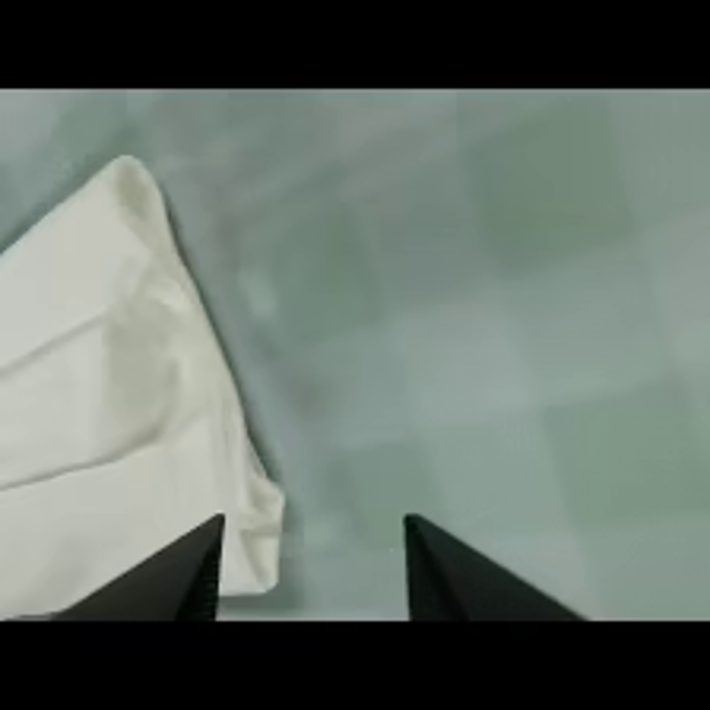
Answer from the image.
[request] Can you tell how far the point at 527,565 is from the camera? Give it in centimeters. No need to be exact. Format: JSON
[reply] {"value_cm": 26}
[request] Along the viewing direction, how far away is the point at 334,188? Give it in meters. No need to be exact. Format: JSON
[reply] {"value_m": 0.26}
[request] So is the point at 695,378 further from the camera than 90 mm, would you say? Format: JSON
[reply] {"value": true}
